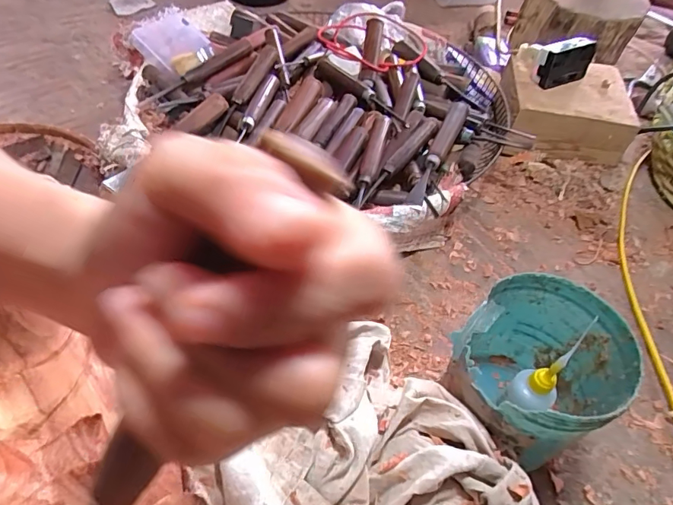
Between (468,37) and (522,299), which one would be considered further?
(468,37)

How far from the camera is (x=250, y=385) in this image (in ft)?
0.31

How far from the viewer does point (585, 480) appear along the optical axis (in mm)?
375

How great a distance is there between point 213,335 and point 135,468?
0.07 m

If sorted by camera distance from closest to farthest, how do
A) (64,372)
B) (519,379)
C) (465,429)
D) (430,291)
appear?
(64,372) < (465,429) < (519,379) < (430,291)

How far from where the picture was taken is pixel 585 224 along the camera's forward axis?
56.2 cm

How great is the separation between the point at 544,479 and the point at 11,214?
0.40 m

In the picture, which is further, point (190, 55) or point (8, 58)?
point (8, 58)

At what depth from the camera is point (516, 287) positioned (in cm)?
36.0

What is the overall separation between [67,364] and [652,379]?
48.0cm

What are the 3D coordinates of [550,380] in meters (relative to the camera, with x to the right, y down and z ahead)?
(0.156, 0.094, 0.339)

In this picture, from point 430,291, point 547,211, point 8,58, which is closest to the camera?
point 430,291

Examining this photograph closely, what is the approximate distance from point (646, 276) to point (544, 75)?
292 millimetres

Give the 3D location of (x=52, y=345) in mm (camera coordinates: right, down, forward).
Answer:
(-137, 45, 225)

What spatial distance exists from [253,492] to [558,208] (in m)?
0.51

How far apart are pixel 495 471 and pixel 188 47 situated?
2.112 feet

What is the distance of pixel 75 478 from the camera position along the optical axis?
16.2cm

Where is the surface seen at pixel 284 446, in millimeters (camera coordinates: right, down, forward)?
(-31, 114, 275)

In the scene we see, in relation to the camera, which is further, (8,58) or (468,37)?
(468,37)

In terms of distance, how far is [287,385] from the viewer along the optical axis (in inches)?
3.73

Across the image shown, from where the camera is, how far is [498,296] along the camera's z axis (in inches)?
14.12

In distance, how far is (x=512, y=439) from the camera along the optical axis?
319 millimetres

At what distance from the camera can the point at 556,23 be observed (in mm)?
778
